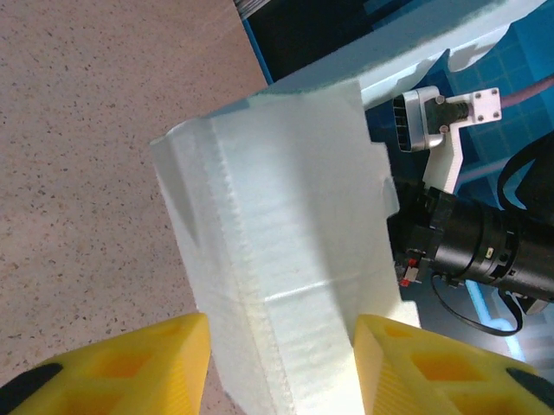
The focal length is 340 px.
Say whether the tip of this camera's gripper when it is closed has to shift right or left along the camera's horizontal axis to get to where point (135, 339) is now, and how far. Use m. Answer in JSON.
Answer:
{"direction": "left", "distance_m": 0.032}

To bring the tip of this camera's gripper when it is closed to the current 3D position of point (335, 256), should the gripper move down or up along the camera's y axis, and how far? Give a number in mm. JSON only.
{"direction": "up", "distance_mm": 21}

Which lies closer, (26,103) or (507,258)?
(507,258)

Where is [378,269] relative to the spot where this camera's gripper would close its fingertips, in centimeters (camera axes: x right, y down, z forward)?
(2.7, -1.7, 0.0)

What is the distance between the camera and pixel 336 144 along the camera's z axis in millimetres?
91

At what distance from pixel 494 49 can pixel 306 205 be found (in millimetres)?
626

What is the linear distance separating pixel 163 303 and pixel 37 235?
0.115 meters

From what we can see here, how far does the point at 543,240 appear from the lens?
22.0cm

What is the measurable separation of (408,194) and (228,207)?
0.174 meters

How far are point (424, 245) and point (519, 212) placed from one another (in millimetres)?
82

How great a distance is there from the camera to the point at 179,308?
1.026 ft

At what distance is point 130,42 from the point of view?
1.235ft

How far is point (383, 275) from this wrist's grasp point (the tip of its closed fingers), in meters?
0.032

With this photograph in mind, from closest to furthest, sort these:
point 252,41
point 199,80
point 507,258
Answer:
1. point 507,258
2. point 199,80
3. point 252,41

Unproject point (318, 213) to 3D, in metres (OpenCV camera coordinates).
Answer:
(0.011, 0.002, 0.088)

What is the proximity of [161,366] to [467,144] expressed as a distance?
2.123ft

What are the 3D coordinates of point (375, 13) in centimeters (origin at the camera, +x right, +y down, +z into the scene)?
(18.1, -35.7, 61.5)

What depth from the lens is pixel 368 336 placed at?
0.262 feet

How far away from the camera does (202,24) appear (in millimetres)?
530

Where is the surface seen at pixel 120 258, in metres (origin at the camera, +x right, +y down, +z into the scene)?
(-0.130, 0.043, 0.279)

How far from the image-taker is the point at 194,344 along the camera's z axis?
0.078m

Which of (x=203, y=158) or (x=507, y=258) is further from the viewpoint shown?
(x=507, y=258)

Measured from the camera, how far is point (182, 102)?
0.420 m

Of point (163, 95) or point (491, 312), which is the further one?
point (491, 312)

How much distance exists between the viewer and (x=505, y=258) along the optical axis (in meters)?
0.223

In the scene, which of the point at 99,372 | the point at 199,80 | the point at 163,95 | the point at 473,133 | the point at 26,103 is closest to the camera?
the point at 99,372

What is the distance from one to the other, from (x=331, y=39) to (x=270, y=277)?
2.230ft
